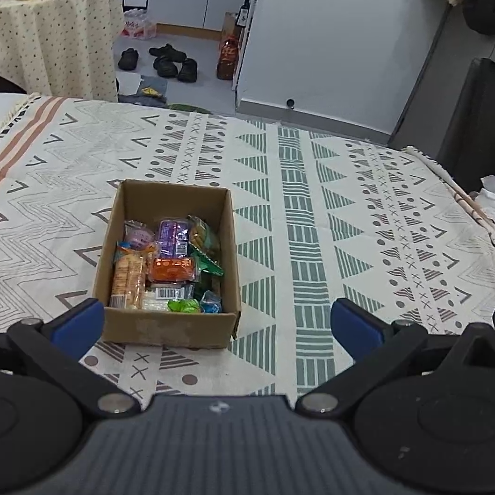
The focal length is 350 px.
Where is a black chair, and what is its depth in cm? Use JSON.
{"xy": [493, 121], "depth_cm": 70.1}
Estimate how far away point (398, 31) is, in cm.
136.8
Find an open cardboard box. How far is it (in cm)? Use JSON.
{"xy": [170, 329], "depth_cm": 34.8}
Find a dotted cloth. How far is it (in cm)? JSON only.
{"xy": [35, 32], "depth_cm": 72.1}
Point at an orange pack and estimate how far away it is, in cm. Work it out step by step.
Pixel: (173, 269)
Endpoints: (149, 270), (194, 269)
Size in the image = sqrt((194 - 149)**2 + (270 - 269)**2) = 45 px
Physical size ~ 5.5 cm
Distance from the camera = focal length * physical size / size in the image = 350 * 5.5 / 45 = 42.8 cm
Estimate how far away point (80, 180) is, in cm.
58.3
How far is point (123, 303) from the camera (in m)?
0.37
